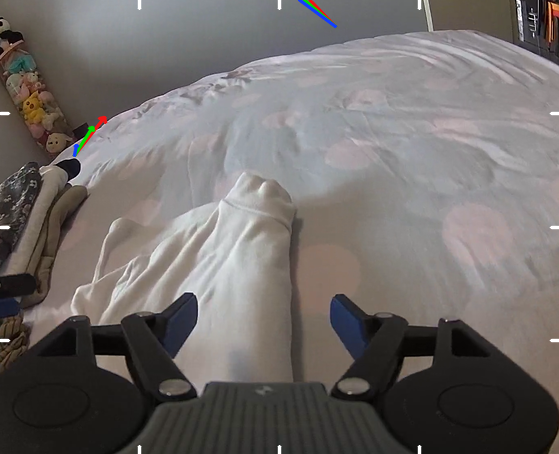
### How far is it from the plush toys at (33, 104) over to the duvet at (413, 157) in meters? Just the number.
2.138

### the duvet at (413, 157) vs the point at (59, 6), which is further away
point at (59, 6)

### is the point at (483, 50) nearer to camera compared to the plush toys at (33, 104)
Yes

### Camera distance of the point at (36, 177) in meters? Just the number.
0.425

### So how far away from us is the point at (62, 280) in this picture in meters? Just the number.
0.355

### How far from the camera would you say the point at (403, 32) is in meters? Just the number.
1.405

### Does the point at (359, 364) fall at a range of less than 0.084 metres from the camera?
Yes

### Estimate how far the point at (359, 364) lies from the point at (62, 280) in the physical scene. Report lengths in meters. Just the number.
0.442

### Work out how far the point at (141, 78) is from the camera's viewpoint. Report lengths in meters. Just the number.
1.584

